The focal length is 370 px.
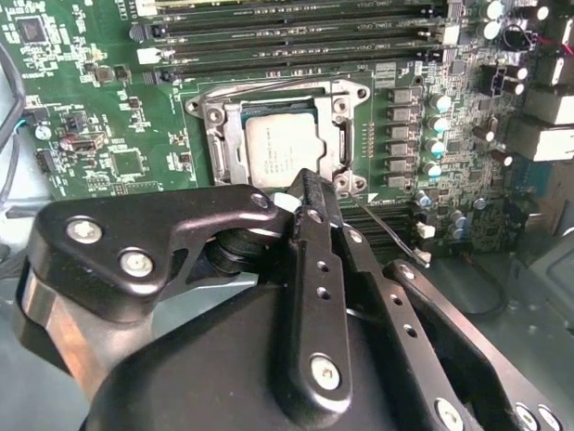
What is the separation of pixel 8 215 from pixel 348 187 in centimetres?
22.9

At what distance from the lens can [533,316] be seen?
0.208 meters

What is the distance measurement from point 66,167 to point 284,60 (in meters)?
0.145

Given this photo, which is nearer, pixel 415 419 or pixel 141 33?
pixel 415 419

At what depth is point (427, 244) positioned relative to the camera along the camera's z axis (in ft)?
0.787

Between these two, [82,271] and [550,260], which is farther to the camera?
[550,260]

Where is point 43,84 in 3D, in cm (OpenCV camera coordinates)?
(-13.3, -7.1, 19.6)

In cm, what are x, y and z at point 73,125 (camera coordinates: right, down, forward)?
(-11.8, -4.9, 20.0)

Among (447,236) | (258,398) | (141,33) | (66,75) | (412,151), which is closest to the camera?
(258,398)

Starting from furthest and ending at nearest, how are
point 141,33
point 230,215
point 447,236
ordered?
point 447,236 > point 141,33 > point 230,215

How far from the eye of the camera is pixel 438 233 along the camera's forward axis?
0.843ft

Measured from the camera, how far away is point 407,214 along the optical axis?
244 mm

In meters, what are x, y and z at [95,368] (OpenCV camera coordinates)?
(-0.032, 0.026, 0.062)

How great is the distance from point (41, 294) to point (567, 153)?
0.245m

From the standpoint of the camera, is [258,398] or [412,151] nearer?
[258,398]

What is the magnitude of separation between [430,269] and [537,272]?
6.6 centimetres

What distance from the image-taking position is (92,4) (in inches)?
7.08

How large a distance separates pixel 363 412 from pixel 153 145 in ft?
0.630

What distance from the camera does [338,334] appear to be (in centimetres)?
7.2

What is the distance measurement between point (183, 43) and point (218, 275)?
138 millimetres

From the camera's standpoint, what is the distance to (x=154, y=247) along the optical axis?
75 millimetres

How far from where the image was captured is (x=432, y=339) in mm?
102

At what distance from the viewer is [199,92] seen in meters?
0.203
